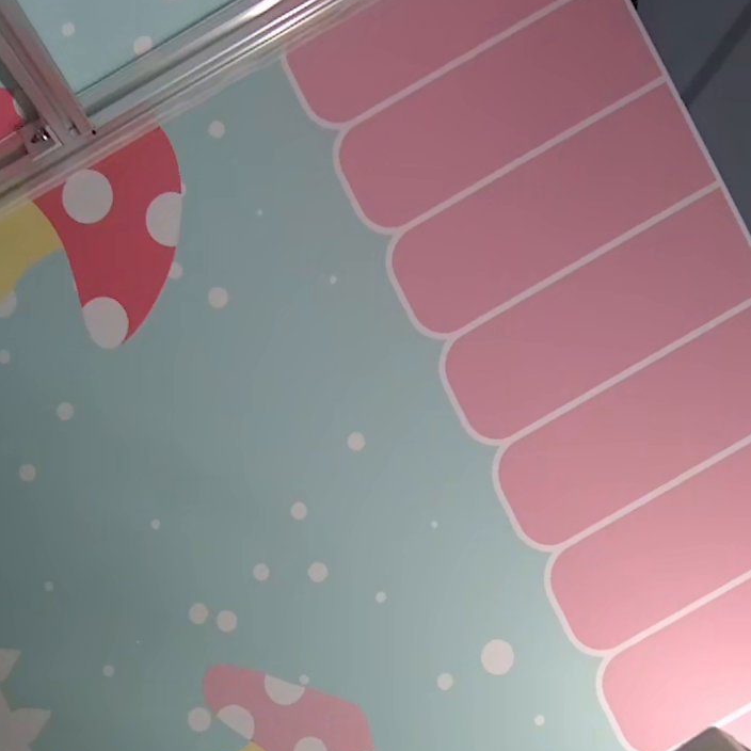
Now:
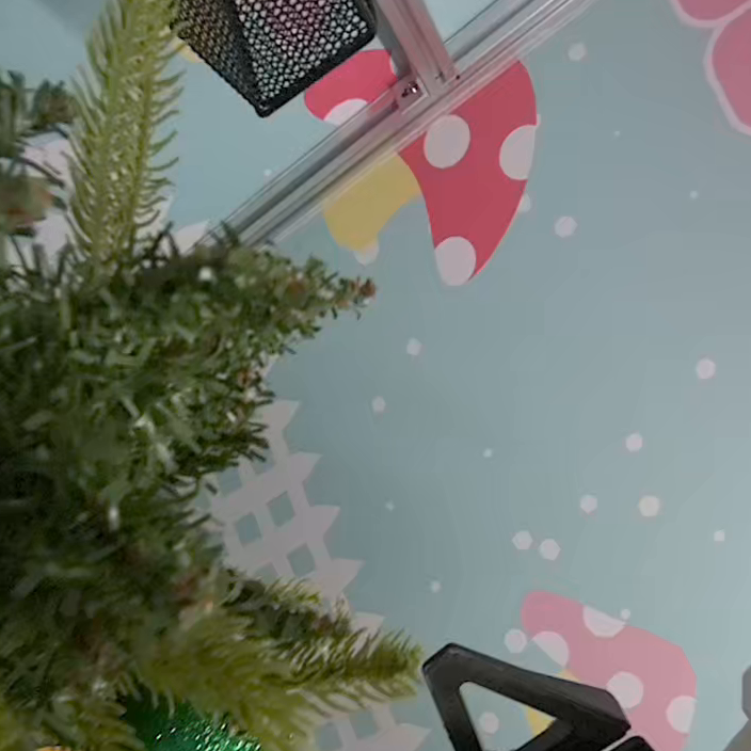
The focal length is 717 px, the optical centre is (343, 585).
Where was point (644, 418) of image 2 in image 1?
[306, 488]
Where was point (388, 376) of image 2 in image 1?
[37, 440]
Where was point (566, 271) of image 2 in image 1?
[221, 341]
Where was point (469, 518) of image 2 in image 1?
[140, 594]
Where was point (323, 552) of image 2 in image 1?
out of view
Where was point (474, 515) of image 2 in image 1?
[145, 590]
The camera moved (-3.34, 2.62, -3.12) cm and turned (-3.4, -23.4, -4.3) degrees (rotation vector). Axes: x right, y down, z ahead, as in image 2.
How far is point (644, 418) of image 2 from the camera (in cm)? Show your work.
In image 1: (306, 488)
Lens distortion: small, but non-square pixels can throw off triangulation
Depth by eye ≈ 64.4 cm
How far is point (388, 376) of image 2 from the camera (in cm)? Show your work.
In image 1: (37, 440)
Lens distortion: small, but non-square pixels can throw off triangulation
Depth by eye ≈ 73.9 cm
